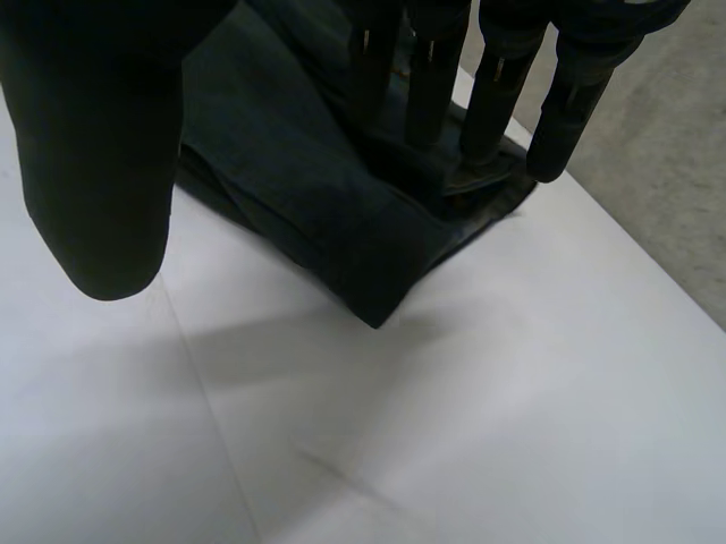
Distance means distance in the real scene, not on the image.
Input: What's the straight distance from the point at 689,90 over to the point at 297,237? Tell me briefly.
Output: About 47.7 cm.
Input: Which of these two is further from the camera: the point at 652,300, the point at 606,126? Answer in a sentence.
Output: That's the point at 606,126.
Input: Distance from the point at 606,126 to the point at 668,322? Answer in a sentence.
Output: My estimate is 26.0 cm.
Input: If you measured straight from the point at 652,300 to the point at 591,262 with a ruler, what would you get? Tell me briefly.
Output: Around 7.7 cm, point to point.
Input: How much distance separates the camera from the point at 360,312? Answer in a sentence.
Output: I'd say 27.7 cm.
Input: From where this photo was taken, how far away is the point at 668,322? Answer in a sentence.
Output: Its depth is about 42.1 cm.
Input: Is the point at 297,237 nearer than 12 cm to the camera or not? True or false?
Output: false
